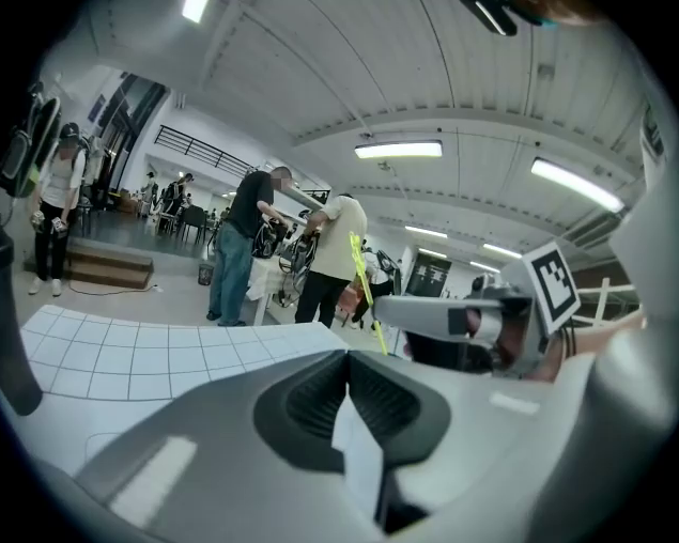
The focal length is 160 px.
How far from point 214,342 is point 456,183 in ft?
11.214

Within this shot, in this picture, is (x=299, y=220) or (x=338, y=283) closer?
(x=338, y=283)

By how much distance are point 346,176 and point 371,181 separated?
0.596m

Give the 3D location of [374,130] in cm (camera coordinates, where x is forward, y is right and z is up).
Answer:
(168.5, 45.3, 184.8)

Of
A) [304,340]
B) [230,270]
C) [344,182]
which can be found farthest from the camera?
[344,182]

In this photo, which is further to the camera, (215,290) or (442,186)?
(442,186)

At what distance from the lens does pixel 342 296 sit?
8.170ft

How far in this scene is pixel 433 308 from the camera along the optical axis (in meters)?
0.114

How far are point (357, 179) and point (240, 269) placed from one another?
10.864 ft

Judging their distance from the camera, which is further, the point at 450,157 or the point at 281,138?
the point at 281,138

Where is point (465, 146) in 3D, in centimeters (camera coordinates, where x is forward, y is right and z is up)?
(140.1, 158.9, 158.2)

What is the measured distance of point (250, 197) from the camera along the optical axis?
122.5cm

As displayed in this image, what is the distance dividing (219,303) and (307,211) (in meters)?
2.240

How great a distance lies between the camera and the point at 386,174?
9.459ft

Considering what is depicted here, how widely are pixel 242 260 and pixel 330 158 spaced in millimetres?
2805

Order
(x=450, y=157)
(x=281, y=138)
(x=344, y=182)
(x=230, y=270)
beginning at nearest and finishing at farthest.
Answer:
1. (x=230, y=270)
2. (x=450, y=157)
3. (x=281, y=138)
4. (x=344, y=182)

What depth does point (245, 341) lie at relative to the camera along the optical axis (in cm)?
33.8

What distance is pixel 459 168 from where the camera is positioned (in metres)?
1.835

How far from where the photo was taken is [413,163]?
2.219 metres

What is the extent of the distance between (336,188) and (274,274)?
3.281 metres

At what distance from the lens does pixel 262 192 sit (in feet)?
4.021

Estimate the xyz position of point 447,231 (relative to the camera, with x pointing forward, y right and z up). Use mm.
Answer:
(4180, 3205, 1192)

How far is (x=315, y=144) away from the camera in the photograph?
2.535m
